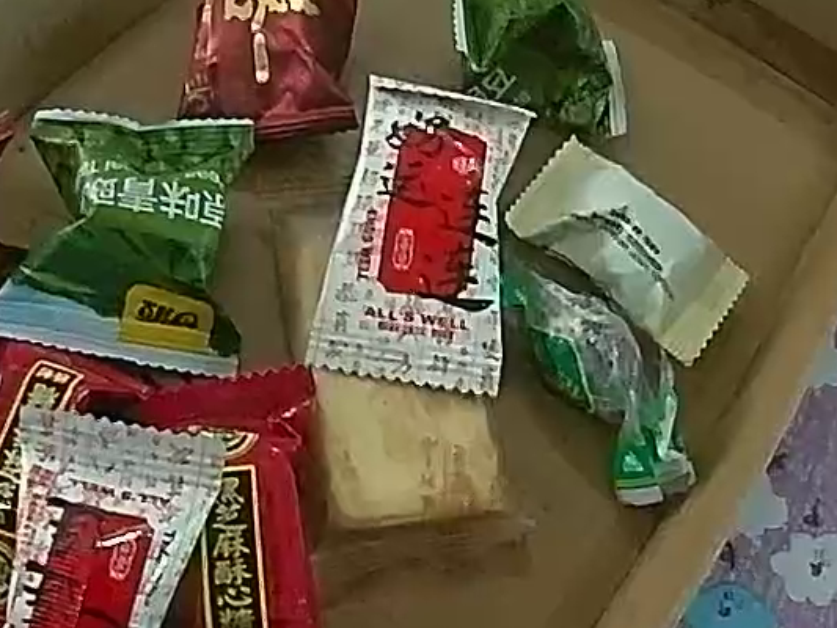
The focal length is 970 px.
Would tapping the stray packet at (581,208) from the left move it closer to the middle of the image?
no
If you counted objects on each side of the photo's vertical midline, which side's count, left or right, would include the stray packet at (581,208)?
right
